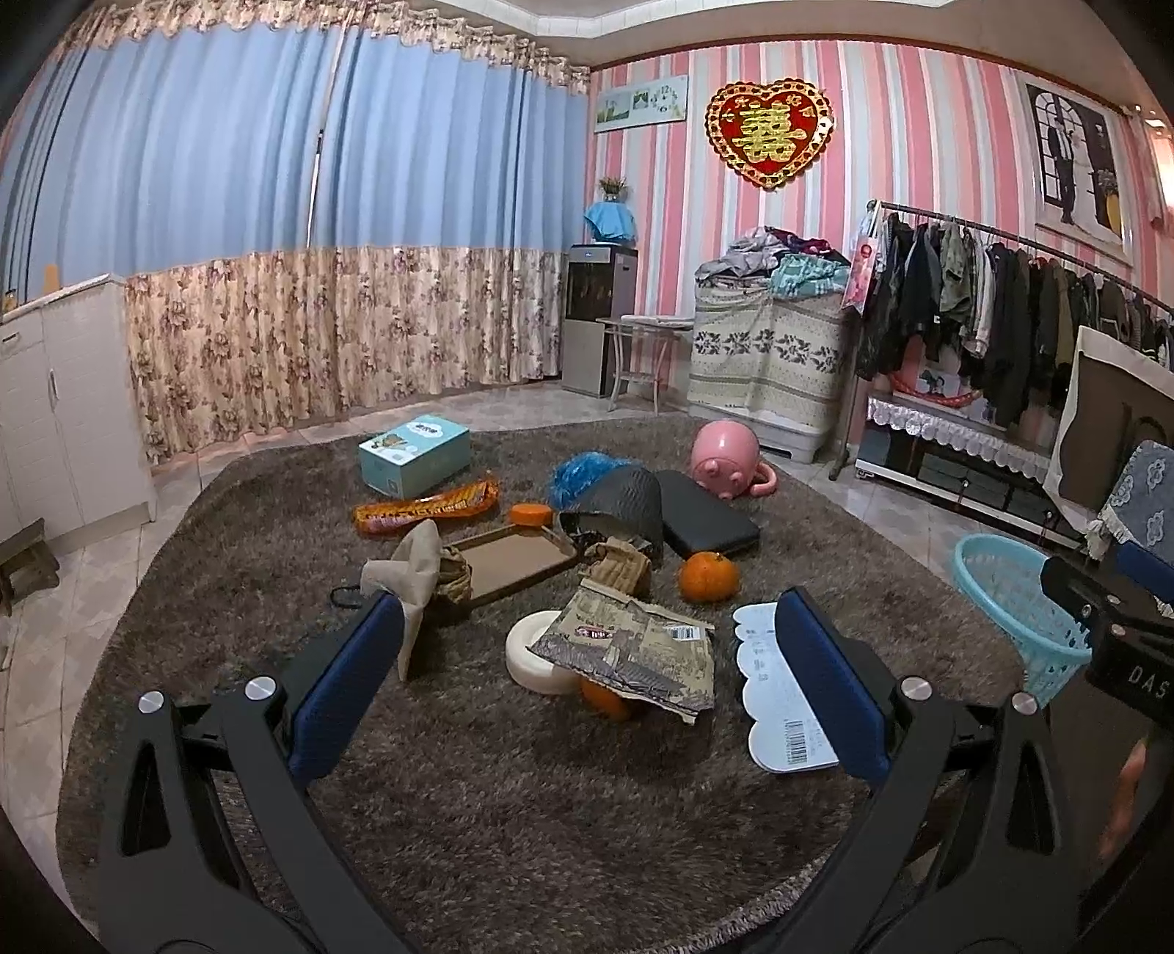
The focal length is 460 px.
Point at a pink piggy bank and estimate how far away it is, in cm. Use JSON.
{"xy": [726, 459], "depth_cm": 46.9}
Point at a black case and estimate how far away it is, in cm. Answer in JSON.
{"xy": [704, 514], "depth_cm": 42.1}
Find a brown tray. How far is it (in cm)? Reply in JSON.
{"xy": [514, 562], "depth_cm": 36.3}
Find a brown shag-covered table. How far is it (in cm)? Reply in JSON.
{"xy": [514, 808], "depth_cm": 16.7}
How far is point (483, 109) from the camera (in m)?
2.15
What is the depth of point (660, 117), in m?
2.41
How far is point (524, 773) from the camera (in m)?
0.19
